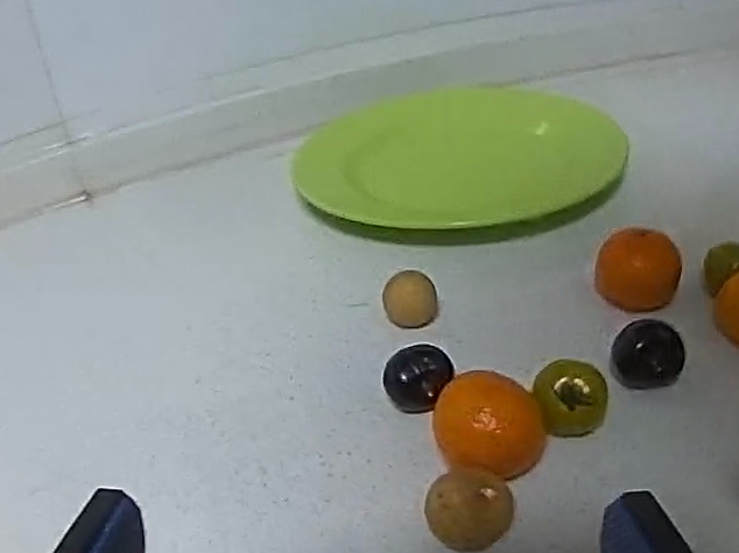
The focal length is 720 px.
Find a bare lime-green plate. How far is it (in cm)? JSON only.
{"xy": [459, 156], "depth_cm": 46.8}
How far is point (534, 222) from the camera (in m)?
0.393
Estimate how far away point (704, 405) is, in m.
0.261
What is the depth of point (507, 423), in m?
0.233
